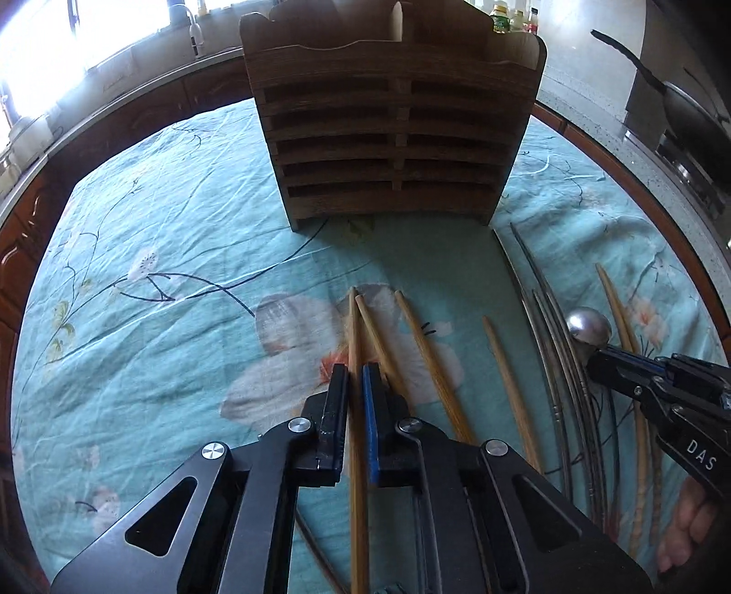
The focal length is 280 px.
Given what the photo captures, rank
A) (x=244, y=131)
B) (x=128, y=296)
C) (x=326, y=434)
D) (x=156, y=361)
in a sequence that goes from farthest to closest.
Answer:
(x=244, y=131)
(x=128, y=296)
(x=156, y=361)
(x=326, y=434)

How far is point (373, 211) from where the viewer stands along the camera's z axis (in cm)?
17.1

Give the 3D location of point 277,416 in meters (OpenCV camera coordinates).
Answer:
(-0.033, 0.053, 0.117)

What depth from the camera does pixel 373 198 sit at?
161mm

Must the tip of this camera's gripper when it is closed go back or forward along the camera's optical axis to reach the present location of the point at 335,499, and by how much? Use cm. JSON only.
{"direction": "back", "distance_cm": 3.4}

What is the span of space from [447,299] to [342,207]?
0.08m

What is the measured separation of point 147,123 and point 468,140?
1.20 metres

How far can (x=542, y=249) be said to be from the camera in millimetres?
167

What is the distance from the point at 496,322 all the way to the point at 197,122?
0.44 m

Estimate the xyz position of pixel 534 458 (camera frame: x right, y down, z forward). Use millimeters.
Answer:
(88, 76, 98)

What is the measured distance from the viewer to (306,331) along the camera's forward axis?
14.0 cm

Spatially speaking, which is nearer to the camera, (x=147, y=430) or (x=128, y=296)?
(x=147, y=430)

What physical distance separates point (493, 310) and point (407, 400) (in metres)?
0.07

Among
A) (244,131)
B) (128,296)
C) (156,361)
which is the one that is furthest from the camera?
(244,131)

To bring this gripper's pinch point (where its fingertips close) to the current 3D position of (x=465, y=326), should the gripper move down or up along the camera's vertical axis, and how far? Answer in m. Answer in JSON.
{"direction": "up", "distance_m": 0.021}

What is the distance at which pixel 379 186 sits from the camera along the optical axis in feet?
0.51

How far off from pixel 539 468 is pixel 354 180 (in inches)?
7.14

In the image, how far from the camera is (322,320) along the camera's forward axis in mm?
143

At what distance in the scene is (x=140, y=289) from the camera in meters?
0.16

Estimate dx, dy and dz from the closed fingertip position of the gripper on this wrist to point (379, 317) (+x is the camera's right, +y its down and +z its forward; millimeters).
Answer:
(14, -26, 12)

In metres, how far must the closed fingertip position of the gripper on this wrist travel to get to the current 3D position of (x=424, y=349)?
0.04

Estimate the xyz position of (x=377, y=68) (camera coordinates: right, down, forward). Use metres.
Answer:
(0.011, -0.103, 0.093)

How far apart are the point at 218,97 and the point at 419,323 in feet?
3.79

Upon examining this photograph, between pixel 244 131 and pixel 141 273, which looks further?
pixel 244 131

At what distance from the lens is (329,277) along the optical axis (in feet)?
0.52

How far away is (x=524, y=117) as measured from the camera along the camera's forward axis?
10.8 centimetres

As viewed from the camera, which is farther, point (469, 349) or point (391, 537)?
point (469, 349)
